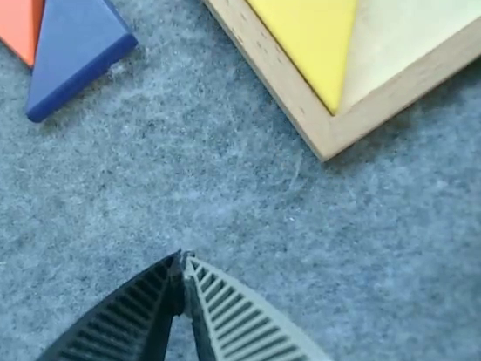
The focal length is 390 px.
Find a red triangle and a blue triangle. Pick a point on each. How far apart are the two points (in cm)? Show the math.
Red triangle: at (13, 17), depth ≈ 13.8 cm
Blue triangle: at (84, 37), depth ≈ 13.4 cm
Offset across the image ≈ 2.7 cm
Depth offset = 13.8 - 13.4 = 0.4 cm
Total distance = √(offset across the image² + depth offset²) = √(2.7² + 0.4²) = 2.7 cm
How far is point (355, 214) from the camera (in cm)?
12.4
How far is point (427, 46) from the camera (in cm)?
11.9
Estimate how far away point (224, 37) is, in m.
0.135
